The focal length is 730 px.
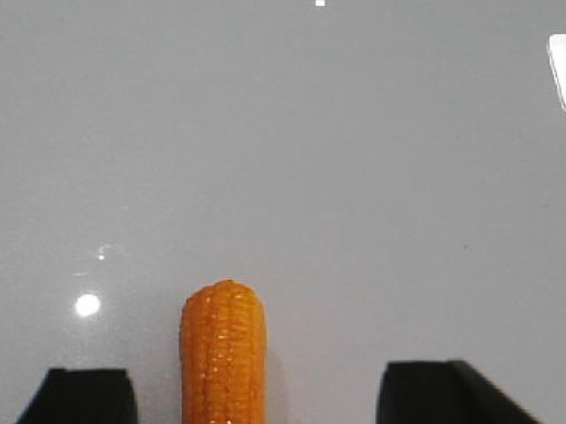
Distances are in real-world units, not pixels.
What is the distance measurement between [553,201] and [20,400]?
330 millimetres

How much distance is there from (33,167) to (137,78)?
0.334 ft

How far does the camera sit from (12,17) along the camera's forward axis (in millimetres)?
557

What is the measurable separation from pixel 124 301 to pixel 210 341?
3.31 inches

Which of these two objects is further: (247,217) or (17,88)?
(17,88)

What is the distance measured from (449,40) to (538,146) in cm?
11.2

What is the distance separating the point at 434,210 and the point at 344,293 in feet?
0.27

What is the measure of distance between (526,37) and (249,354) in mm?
341

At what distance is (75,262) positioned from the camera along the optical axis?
0.42 meters

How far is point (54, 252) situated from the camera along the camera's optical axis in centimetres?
42.9

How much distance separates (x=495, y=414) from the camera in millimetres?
99

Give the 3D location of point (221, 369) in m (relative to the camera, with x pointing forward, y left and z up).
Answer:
(0.340, 0.029, -0.074)

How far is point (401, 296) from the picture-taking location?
1.370 ft

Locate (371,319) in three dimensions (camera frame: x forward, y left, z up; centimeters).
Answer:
(40.9, -4.9, -5.9)

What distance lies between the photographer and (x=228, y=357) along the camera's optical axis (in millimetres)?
344

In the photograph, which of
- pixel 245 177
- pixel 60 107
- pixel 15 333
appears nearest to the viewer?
pixel 15 333

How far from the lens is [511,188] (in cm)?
46.7

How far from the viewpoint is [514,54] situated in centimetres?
54.1

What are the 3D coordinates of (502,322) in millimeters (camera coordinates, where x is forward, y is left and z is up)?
(410, -120, -60)

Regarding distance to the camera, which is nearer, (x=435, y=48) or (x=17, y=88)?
(x=17, y=88)

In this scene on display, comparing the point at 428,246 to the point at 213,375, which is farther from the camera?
the point at 428,246

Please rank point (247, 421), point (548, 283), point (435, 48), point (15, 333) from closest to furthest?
point (247, 421) → point (15, 333) → point (548, 283) → point (435, 48)

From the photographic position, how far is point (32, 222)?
1.448ft
